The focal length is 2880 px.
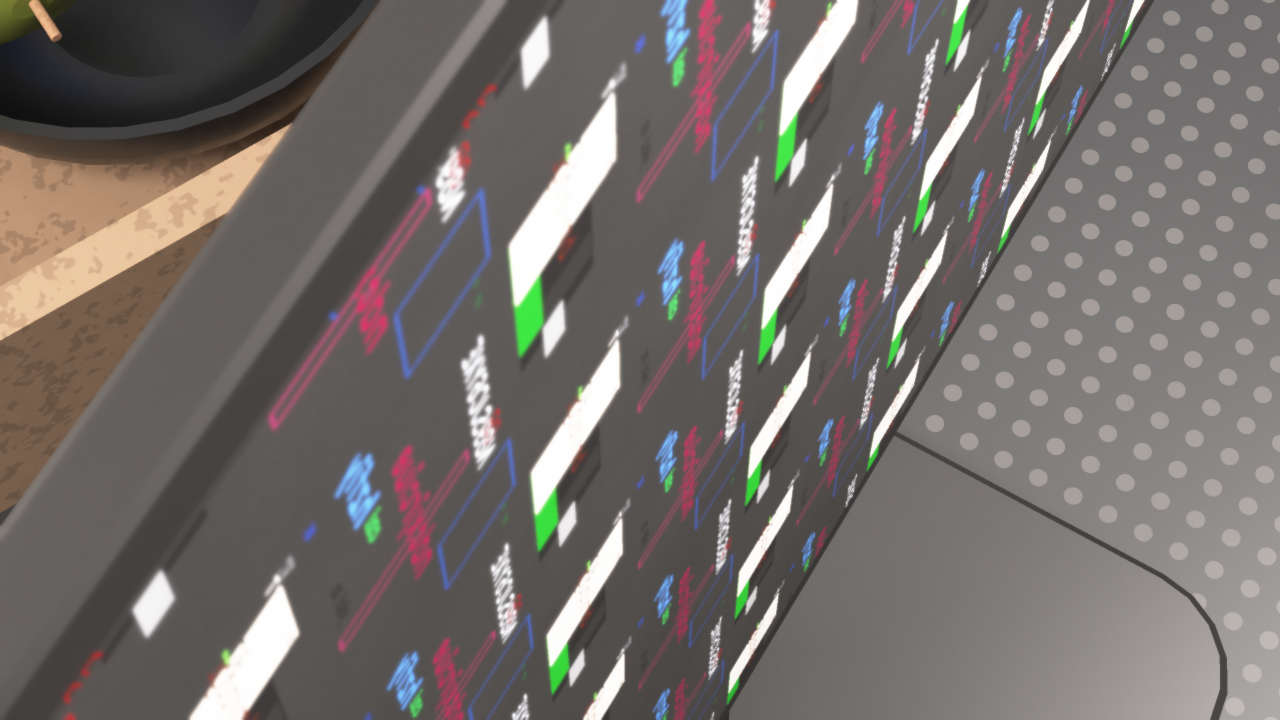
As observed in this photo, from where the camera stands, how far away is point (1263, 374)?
67.1 centimetres

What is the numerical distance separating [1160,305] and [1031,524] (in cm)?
6.9

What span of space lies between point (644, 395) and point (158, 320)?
12.6cm

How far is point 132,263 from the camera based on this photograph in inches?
23.59

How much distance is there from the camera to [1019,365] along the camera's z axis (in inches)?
26.44

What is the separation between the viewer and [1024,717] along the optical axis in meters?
0.627

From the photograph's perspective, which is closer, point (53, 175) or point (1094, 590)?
point (1094, 590)

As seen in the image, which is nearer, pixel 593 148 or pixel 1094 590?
pixel 593 148

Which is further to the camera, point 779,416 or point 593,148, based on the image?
point 779,416

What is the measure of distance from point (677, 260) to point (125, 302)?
326mm

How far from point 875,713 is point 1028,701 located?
0.034 meters

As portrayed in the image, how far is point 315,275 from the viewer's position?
20.4 centimetres

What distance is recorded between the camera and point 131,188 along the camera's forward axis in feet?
2.254

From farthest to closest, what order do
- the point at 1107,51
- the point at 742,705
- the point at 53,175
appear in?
the point at 53,175 > the point at 742,705 > the point at 1107,51

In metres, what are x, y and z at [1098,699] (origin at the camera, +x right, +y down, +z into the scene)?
(0.100, 0.074, 0.629)

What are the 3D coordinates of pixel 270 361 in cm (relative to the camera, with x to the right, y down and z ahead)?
(-2.6, 0.0, 20.4)

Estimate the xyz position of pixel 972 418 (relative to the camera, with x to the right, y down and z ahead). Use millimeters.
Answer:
(77, 14, 666)

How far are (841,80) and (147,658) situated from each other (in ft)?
0.492

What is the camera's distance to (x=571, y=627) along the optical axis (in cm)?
35.0

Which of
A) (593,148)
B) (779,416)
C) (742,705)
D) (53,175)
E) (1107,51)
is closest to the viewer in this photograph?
(593,148)

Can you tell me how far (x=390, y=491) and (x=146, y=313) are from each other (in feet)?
1.255

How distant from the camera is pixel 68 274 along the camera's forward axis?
598mm

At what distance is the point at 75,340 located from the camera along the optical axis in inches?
24.06
